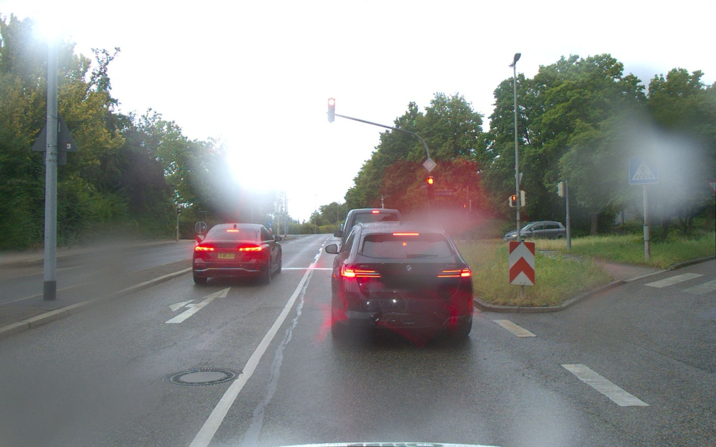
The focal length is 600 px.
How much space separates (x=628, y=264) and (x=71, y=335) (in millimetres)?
16250

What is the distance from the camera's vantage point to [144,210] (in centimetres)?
4437

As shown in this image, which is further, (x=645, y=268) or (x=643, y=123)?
(x=643, y=123)

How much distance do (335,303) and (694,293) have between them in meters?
8.65

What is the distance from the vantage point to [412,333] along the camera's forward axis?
23.7 feet

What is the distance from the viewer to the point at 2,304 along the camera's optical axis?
1029 cm

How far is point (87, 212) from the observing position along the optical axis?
34.0 metres

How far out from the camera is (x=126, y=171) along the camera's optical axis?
137ft

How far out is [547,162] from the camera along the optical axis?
181 feet

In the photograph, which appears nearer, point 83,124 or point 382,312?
point 382,312

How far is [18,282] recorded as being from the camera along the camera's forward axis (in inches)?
601

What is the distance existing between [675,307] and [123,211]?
35.2 m

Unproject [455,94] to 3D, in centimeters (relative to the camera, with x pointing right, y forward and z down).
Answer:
(994, 6534, -1297)

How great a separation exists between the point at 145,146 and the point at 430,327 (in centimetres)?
4298

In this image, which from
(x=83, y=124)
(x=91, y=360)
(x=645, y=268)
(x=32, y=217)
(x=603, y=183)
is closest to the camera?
(x=91, y=360)

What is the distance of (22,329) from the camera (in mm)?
8382

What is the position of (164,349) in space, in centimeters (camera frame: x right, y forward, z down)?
(-241, 726, 150)

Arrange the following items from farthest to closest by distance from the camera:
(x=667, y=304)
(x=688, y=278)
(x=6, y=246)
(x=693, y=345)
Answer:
(x=6, y=246)
(x=688, y=278)
(x=667, y=304)
(x=693, y=345)

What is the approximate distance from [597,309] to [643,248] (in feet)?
38.3

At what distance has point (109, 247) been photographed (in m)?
34.1

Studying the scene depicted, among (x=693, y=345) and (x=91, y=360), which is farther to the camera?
(x=693, y=345)

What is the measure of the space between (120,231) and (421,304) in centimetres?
3660

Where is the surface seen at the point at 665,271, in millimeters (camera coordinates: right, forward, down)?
(8337, 16657, 1359)
